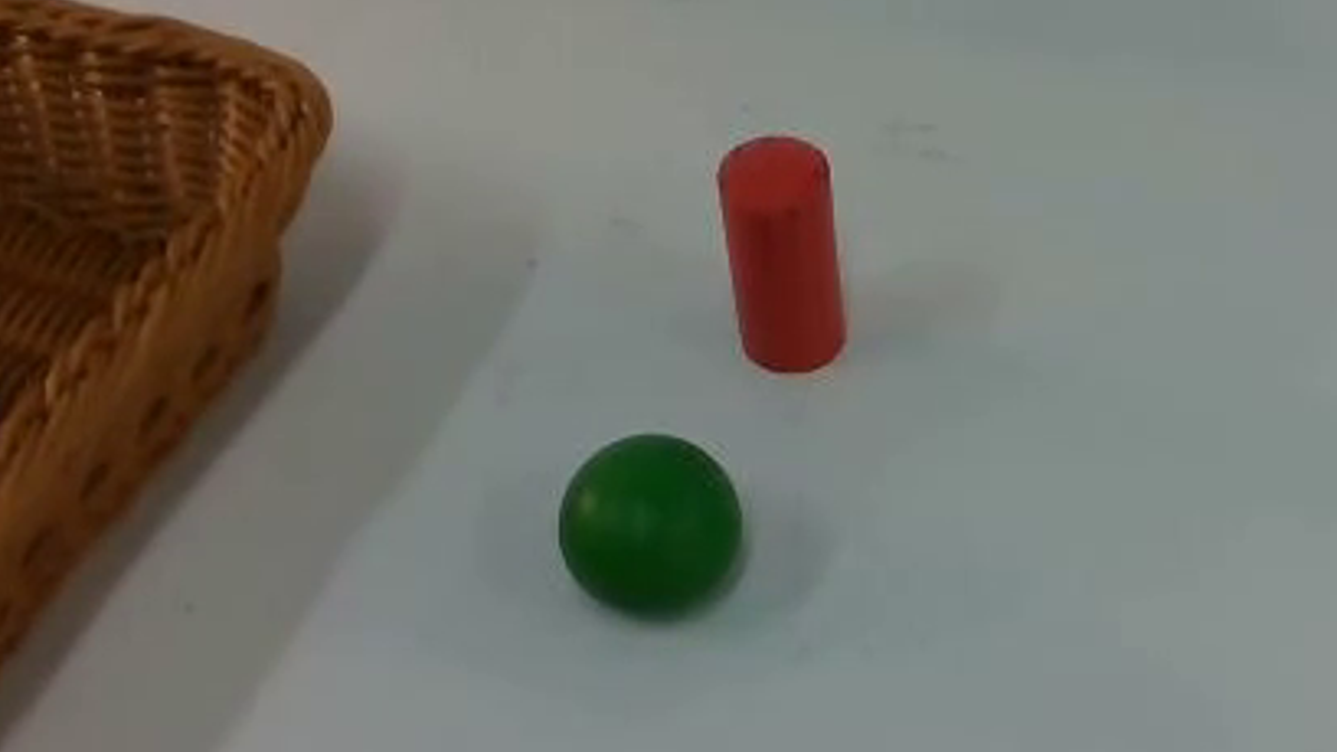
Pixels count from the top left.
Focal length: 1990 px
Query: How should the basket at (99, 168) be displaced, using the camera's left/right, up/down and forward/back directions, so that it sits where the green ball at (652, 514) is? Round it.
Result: Right by 17 cm, then down by 10 cm, then back by 10 cm.
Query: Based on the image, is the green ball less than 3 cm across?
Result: No.
